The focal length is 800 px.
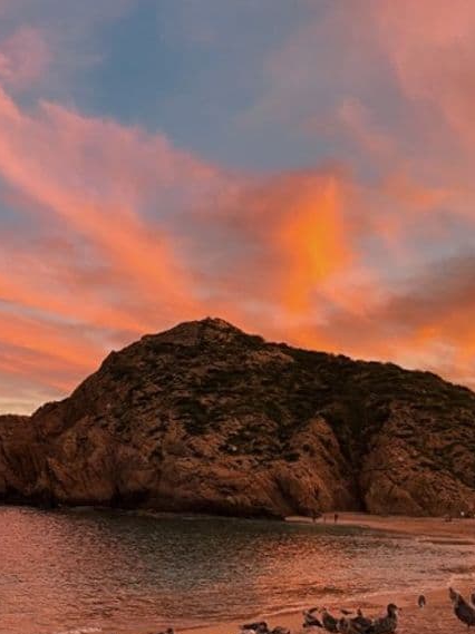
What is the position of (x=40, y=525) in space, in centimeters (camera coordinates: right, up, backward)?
(-1694, -1818, -7066)

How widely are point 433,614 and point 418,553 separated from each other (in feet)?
104

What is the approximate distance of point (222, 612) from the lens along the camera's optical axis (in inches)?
962

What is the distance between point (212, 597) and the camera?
91.2 feet

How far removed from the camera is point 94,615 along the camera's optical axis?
2339 cm

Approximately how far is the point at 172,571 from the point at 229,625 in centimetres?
1530

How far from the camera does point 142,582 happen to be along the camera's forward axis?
3132 centimetres

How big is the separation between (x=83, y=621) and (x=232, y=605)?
5.44 m

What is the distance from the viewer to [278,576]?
1388 inches

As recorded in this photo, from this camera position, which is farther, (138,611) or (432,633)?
(138,611)

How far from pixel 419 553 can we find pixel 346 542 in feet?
35.0

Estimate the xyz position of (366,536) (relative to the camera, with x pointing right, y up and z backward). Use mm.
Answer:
(11265, -19216, -69159)

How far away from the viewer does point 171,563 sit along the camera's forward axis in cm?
3989

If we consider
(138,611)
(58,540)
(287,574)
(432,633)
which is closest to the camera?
(432,633)

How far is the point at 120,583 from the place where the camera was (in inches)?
1210

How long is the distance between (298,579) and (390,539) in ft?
111

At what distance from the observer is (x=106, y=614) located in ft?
77.5

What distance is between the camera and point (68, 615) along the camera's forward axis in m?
23.4

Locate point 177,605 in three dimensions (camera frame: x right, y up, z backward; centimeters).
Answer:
(-186, -924, -2574)

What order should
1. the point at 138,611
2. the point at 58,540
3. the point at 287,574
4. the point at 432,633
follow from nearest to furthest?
1. the point at 432,633
2. the point at 138,611
3. the point at 287,574
4. the point at 58,540

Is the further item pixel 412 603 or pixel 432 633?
pixel 412 603

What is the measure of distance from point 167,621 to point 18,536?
1451 inches
